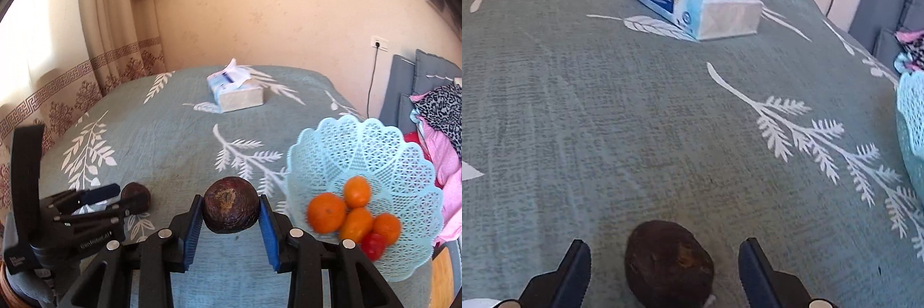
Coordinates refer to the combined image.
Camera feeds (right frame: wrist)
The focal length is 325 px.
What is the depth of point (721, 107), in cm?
23.0
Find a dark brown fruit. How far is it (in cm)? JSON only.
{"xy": [670, 268], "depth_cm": 11.8}
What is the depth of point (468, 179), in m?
0.152
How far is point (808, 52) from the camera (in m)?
0.338
